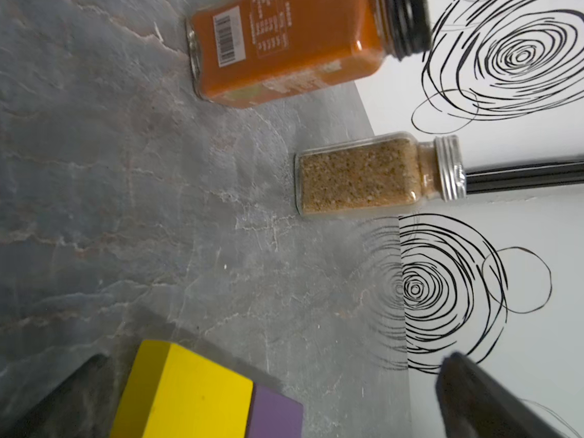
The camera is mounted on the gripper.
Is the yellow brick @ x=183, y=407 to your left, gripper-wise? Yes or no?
Yes.

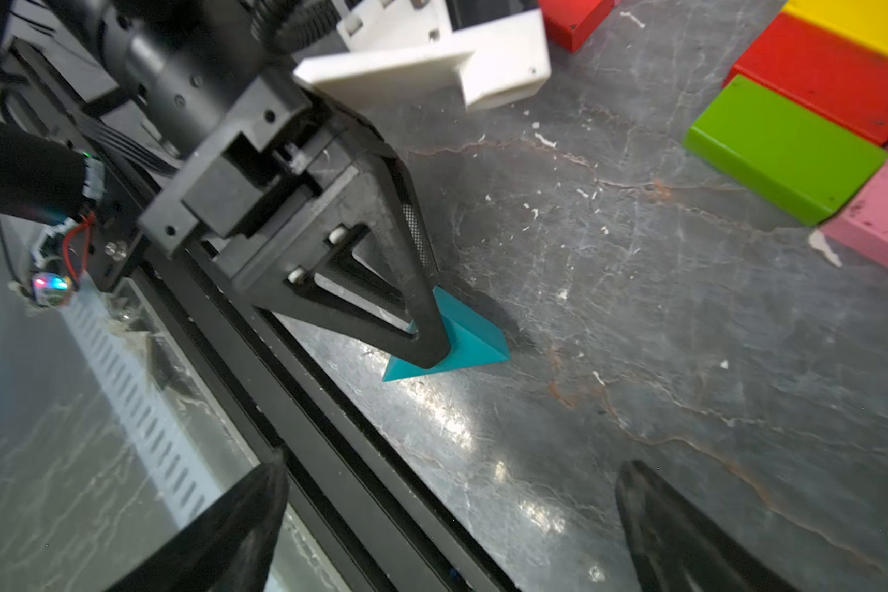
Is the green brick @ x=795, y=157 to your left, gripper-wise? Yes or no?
No.

